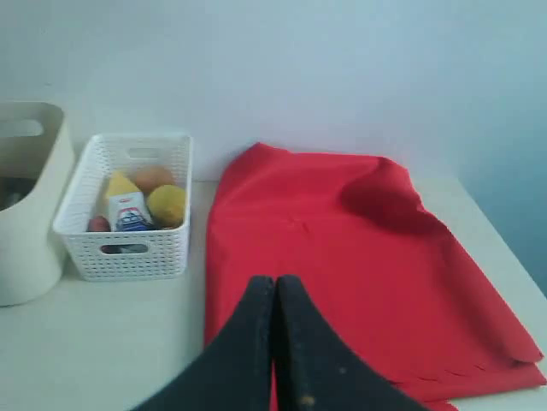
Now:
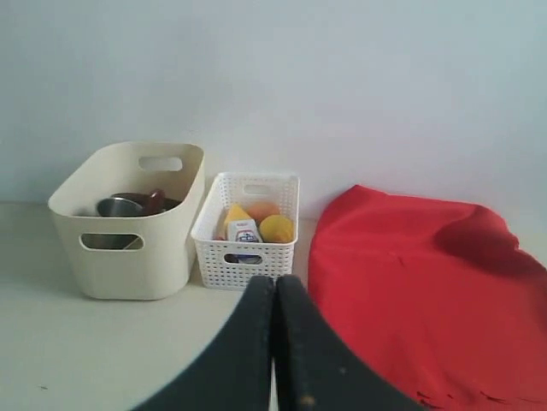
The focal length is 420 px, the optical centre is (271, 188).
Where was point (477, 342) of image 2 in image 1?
[379, 313]
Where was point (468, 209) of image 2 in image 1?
[373, 162]
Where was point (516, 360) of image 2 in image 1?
[416, 329]
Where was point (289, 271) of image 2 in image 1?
[182, 256]
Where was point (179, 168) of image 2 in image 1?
[39, 132]
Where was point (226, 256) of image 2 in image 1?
[102, 247]
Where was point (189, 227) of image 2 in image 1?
[51, 216]
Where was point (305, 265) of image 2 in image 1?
[203, 244]
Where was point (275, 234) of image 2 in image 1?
[166, 209]
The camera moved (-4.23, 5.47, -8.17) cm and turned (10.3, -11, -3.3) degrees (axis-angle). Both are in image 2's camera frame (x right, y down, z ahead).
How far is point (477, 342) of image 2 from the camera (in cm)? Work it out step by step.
Same point in image 1: (379, 313)
Lens distortion: small
With the camera's turn undone = (379, 313) rotated by (-10.3, 11, 3.3) degrees = (472, 424)
Parallax in y = 424 - 342 = 82 px
Pixels from centre = 424 - 188 = 236 px
Depth = (focal length * move down - pixels from centre * move ahead) / parallax = (420 * 5.47 - 236 * (-8.17)) / 82 = (2297.4 - (-1928.12)) / 82 = 4225.52 / 82 = 51.5 cm
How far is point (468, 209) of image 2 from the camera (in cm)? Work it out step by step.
Same point in image 1: (373, 162)
Lens distortion: small
With the camera's turn undone = (373, 162) rotated by (-10.3, 11, 3.3) degrees = (464, 248)
Parallax in y = 248 - 209 = 39 px
Pixels from centre = 248 - 188 = 60 px
Depth = (focal length * move down - pixels from centre * move ahead) / parallax = (420 * 5.47 - 60 * (-8.17)) / 39 = (2297.4 - (-490.2)) / 39 = 2787.6 / 39 = 71.5 cm
